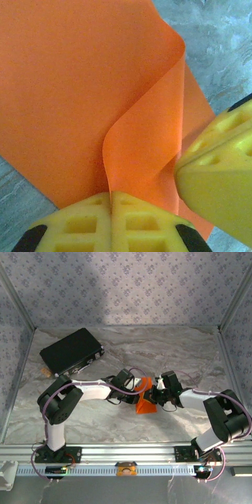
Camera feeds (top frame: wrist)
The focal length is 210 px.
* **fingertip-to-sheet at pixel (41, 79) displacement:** left: 2.7 cm / up: 5.3 cm / forward: 1.1 cm
